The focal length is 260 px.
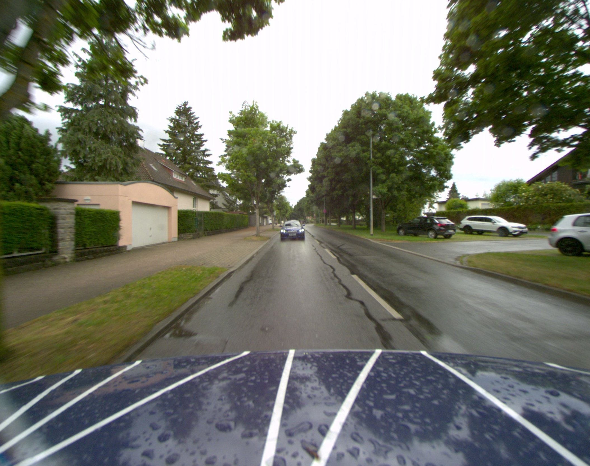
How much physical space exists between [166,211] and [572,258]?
1962 centimetres

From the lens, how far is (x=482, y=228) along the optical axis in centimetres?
2165

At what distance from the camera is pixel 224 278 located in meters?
7.00

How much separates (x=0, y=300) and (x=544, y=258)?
47.4 feet

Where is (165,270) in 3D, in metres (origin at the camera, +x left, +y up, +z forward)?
(4.07, -1.16, 8.02)

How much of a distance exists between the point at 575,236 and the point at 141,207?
18.3 meters

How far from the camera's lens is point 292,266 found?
900cm

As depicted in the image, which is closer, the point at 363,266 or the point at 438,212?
the point at 363,266

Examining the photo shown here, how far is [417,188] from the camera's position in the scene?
64.7 feet

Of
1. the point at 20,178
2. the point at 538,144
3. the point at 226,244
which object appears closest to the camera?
the point at 538,144

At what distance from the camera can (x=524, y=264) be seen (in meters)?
7.83

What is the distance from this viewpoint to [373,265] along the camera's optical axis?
8.56 meters

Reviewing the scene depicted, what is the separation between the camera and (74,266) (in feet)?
27.9

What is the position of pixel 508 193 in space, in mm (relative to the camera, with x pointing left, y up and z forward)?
(-27593, 5089, 33093)

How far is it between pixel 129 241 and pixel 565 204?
3802cm

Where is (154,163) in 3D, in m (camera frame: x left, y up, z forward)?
(15.56, 7.70, 27.81)

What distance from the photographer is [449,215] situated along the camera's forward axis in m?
41.5

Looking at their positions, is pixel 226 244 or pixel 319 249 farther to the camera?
pixel 226 244

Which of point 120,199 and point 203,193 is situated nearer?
point 120,199

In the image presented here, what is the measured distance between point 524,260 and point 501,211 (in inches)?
1235

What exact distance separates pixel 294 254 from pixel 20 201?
1073 centimetres

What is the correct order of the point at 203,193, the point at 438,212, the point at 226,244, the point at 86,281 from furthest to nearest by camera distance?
the point at 438,212 > the point at 203,193 > the point at 226,244 > the point at 86,281

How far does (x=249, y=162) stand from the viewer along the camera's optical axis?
20339 millimetres
